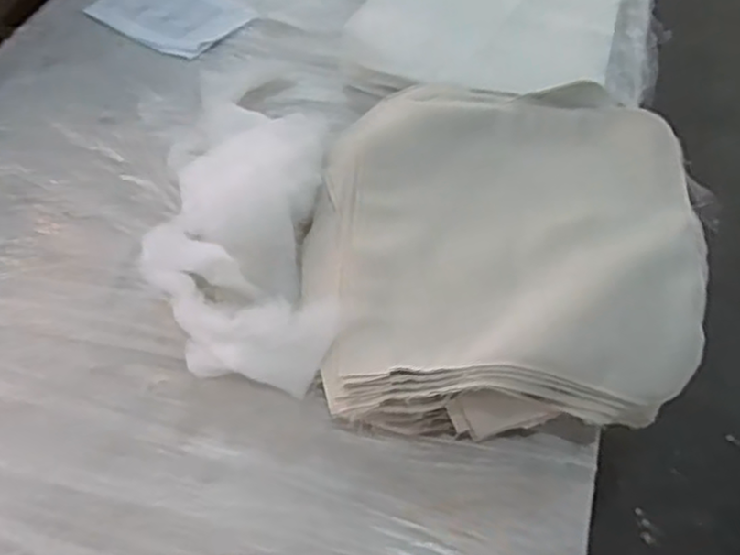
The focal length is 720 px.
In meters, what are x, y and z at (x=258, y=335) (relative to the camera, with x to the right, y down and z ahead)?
(-0.137, 0.072, 0.895)

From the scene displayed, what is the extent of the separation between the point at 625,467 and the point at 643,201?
0.763 meters

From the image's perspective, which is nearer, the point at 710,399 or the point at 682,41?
the point at 710,399

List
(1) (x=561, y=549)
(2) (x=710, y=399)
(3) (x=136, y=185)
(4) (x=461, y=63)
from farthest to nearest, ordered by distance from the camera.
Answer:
(2) (x=710, y=399) → (4) (x=461, y=63) → (3) (x=136, y=185) → (1) (x=561, y=549)

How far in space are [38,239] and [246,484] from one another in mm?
521

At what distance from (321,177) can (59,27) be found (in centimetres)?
71.4

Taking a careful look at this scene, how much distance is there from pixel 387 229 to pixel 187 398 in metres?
0.343

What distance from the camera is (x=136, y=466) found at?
878 mm

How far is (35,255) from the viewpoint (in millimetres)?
1082

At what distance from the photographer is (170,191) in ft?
3.802

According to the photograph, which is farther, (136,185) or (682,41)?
(682,41)

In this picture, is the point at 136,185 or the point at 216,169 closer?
the point at 216,169

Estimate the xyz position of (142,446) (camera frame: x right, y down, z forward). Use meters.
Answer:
(-0.279, 0.208, 0.898)

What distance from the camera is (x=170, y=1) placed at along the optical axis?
1.488m

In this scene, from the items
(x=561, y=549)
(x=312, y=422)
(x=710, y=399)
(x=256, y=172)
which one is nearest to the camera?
(x=561, y=549)

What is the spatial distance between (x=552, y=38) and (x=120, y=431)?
101.6 centimetres

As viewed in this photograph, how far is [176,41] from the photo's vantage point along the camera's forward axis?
1.391 metres

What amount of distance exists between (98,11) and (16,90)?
250 mm

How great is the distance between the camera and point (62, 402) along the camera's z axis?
942mm

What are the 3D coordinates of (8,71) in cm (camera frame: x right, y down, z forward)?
(-66.8, -38.0, 136.1)

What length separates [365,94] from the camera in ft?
4.179

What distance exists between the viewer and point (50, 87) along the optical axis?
1.322 meters

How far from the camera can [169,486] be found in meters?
0.858
